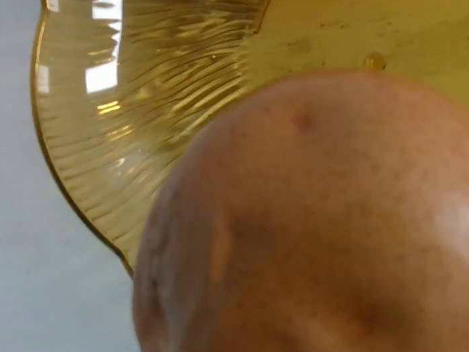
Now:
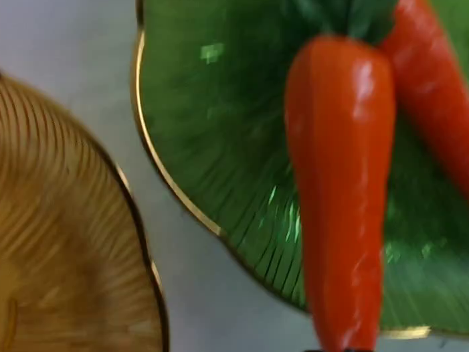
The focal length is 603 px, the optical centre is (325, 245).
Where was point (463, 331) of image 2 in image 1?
out of view
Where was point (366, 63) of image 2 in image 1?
out of view
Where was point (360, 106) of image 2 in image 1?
out of view
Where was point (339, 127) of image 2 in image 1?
out of view
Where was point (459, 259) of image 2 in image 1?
out of view
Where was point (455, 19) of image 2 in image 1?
out of view
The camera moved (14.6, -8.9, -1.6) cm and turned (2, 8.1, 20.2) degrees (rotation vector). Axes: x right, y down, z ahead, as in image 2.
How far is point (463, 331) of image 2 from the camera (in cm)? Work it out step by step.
Same point in image 1: out of view, so can't triangulate
Estimated depth ≈ 25.6 cm
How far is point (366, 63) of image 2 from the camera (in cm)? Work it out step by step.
Same point in image 1: out of view, so can't triangulate
Estimated depth ≈ 21.5 cm
